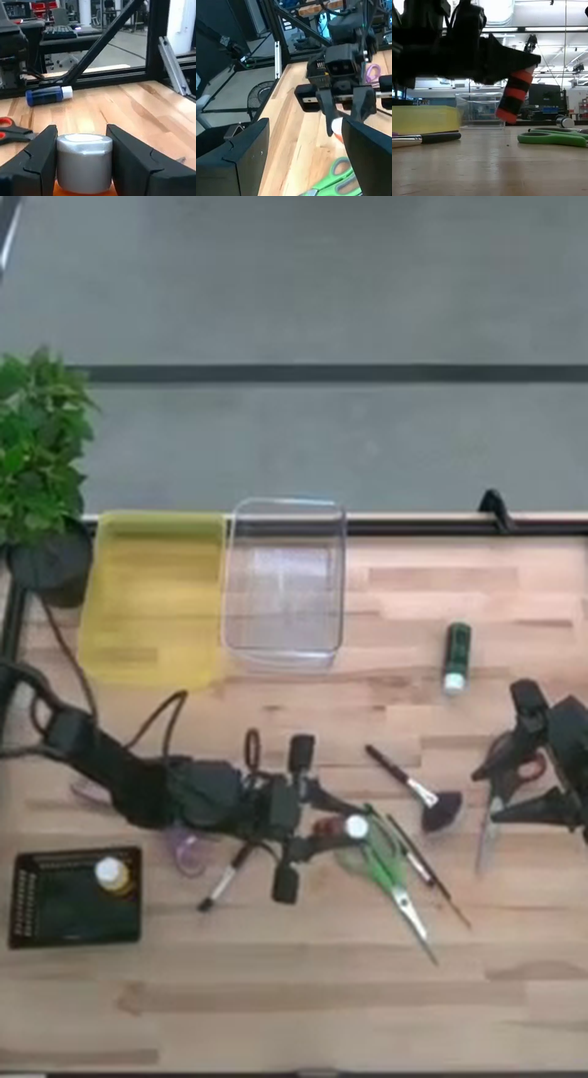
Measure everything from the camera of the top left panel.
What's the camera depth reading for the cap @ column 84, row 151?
Depth: 8.2 centimetres.
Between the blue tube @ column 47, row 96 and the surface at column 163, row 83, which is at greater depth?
the surface at column 163, row 83
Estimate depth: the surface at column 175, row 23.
The surface at column 175, row 23 sits about 353.0 centimetres away.
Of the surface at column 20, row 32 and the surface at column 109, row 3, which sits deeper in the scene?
Farther: the surface at column 109, row 3
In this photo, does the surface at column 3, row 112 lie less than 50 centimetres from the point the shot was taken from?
yes
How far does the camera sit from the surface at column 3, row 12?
43.3 centimetres or so.
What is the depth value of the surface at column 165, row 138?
Around 29.9 centimetres.
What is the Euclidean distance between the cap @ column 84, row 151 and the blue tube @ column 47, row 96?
~33.6 centimetres
